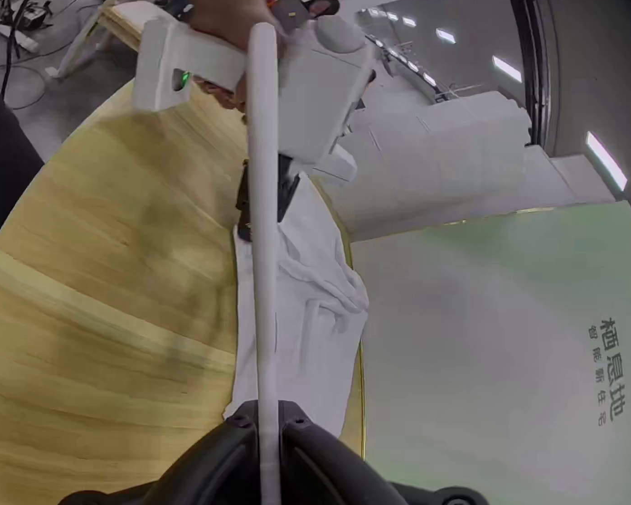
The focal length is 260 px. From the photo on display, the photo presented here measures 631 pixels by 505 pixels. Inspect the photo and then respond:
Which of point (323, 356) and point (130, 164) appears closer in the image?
point (130, 164)

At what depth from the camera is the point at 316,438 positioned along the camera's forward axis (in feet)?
0.23

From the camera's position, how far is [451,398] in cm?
52.8

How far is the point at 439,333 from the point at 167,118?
2.395ft

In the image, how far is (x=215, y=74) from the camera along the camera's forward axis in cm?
16.8

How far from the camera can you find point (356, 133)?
689 millimetres

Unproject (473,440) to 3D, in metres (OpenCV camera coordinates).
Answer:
(0.418, 0.434, 0.449)

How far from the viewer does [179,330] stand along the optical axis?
183 mm

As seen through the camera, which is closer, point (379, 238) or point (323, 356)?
point (323, 356)

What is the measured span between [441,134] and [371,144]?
0.641 ft

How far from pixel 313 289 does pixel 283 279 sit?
0.243 feet

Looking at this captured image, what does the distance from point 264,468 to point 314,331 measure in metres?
0.33

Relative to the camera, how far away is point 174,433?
142mm

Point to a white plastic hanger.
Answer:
[262,226]

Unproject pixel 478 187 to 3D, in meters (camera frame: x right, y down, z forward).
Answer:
(0.532, -0.225, 0.733)

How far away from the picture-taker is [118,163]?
0.542 feet

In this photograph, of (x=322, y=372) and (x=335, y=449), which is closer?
(x=335, y=449)

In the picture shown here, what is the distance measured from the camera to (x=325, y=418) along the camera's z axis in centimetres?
36.6
